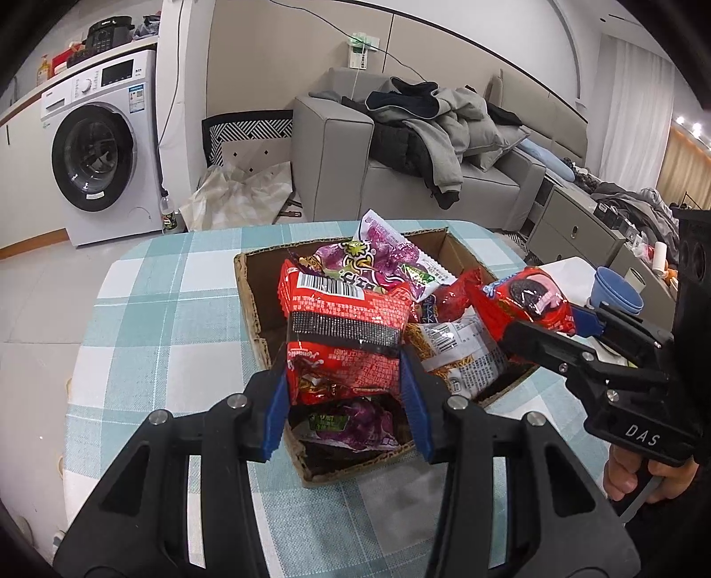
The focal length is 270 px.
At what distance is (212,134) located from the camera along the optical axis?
1.644 metres

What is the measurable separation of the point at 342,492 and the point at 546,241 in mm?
1775

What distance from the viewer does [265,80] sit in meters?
1.546

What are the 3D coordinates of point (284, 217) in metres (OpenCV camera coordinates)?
(-0.405, -0.392, 1.681)

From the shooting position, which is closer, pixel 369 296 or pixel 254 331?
pixel 369 296

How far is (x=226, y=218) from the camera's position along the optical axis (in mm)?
1462

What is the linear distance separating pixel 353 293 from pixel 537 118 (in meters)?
3.330

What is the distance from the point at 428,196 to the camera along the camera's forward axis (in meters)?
1.458

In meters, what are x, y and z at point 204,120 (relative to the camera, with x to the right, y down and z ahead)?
(-1.042, -1.149, 1.536)

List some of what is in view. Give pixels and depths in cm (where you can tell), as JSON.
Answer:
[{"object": "purple candy bag", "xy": [381, 258], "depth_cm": 22.9}, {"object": "checked tablecloth", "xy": [178, 290], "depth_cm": 35.0}, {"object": "cardboard box", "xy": [251, 306], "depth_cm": 18.8}, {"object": "red barcode snack bag", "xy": [344, 320], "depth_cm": 12.5}, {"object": "clear noodle-snack bag", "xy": [457, 350]}]

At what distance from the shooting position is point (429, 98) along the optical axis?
4.114ft

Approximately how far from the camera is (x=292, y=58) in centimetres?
147.4

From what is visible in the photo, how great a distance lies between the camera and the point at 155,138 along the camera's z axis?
41.17 inches

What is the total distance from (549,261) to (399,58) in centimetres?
183.9

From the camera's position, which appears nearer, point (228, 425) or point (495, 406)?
point (228, 425)

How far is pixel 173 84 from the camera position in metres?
0.882

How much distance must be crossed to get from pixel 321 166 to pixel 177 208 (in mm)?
879

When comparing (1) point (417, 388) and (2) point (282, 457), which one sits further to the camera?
(2) point (282, 457)
